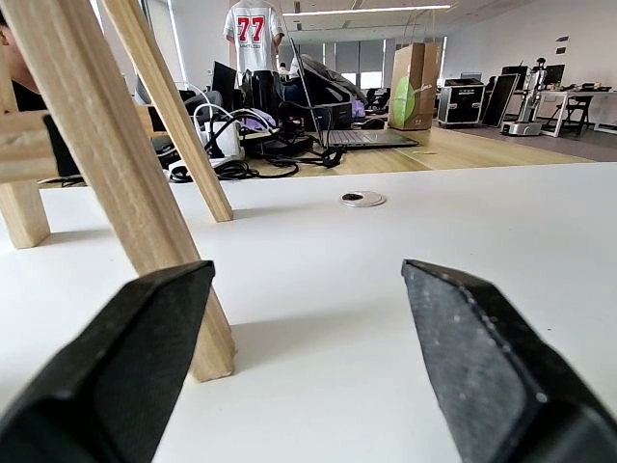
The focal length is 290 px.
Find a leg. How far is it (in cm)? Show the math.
Pixel: (110, 145)
Opposite edges: (68, 144), (136, 112)
Size in pixels = √((136 - 68)² + (144 - 112)²) = 75 px
Real size ≈ 2.6 cm
Depth = focal length × real size / size in pixels = 290 × 2.6 / 75 = 10.1 cm
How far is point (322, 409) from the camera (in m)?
0.130
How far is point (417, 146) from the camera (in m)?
0.759
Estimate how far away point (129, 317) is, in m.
0.061
